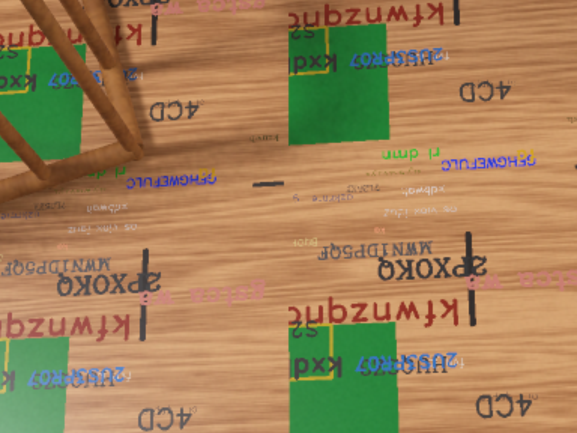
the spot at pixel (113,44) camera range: 692 millimeters.
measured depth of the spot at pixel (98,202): 675 millimeters.
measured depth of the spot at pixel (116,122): 636 millimeters.
